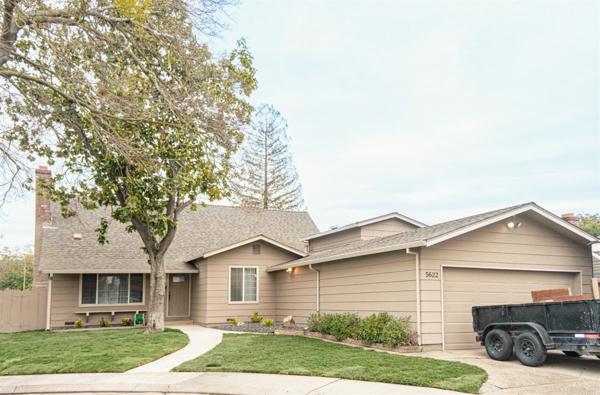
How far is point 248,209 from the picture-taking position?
17.8m

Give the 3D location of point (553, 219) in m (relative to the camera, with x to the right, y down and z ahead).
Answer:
(6.41, 0.56, 11.87)

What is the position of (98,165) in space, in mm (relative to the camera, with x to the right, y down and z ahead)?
(-5398, -845, 12523)

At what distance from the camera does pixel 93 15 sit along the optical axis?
10.4 metres

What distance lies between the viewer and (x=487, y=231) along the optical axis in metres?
11.9

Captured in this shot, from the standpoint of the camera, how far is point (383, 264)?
12.3 meters

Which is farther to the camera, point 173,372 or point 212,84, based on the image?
point 212,84

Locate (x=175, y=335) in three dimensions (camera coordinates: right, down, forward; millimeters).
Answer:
(-3667, 4074, 13820)

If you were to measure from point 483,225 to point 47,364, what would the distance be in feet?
33.4

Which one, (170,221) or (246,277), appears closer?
(170,221)

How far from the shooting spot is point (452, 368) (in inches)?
328

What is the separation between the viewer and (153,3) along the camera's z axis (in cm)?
1057

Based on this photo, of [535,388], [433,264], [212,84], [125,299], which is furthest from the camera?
[125,299]

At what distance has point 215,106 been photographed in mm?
13094

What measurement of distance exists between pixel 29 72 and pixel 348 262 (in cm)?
960

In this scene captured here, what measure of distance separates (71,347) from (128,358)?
250cm

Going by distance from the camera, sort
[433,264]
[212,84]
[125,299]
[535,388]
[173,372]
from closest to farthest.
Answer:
[535,388] < [173,372] < [433,264] < [212,84] < [125,299]

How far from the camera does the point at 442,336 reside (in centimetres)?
1095

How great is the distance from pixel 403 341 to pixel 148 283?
12.3m

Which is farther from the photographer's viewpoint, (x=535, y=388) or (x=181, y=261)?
(x=181, y=261)

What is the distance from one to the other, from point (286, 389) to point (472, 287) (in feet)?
20.7

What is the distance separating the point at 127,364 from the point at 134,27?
7.57m

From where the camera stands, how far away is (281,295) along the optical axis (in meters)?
18.9
